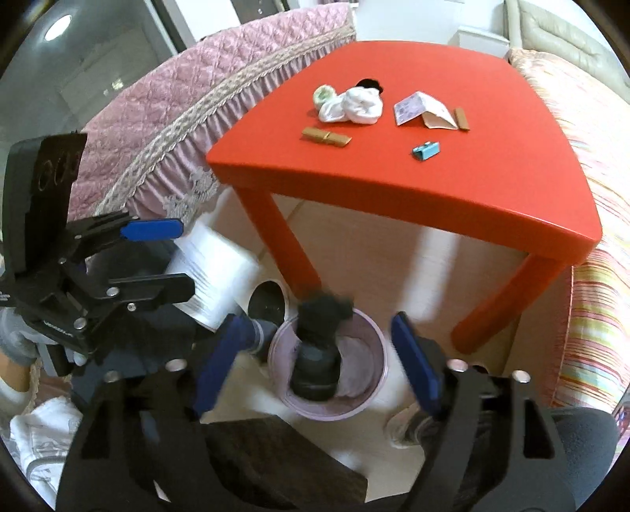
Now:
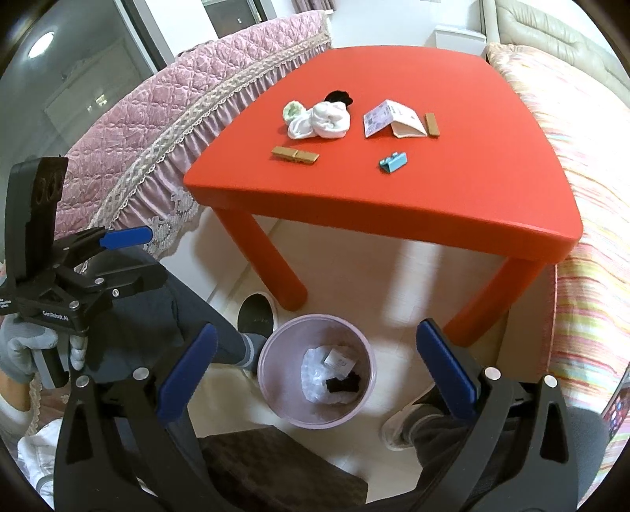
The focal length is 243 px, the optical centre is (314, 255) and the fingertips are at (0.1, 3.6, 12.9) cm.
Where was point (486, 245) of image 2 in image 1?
[510, 239]
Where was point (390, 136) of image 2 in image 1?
[421, 126]
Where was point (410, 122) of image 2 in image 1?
[441, 114]
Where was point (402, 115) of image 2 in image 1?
[433, 107]
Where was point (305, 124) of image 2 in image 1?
[337, 107]
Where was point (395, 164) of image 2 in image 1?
[427, 153]
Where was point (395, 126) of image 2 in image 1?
[427, 116]
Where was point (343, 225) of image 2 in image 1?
[372, 210]
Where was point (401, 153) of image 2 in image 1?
[433, 142]
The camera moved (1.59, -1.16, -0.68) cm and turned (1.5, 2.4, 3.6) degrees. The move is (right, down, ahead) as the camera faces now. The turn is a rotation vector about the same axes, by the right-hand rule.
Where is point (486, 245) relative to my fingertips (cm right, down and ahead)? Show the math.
Match in image 1: (510, 239)
Lens distortion: too large to triangulate
Depth by eye ≈ 18.3 cm
Right of the camera ≈ 15.8 cm
Down from the camera ≈ -0.9 cm
From the fingertips = (right, down, depth) − fingertips = (15.8, -0.9, 18.3) − (0.1, 3.6, 12.9) = (15.7, -4.5, 5.4) cm
Is that point where the fingertips would close? no
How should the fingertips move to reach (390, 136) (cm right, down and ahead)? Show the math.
Match in image 1: (421, 126)
Lens distortion: too large to triangulate
Depth by eye ≈ 24.6 cm
Right of the camera ≈ 8.7 cm
Down from the camera ≈ -13.7 cm
From the fingertips = (right, down, depth) − fingertips = (8.7, -13.7, 24.6) − (0.1, 3.6, 12.9) = (8.6, -17.3, 11.7) cm
Is that point where the fingertips would close? no
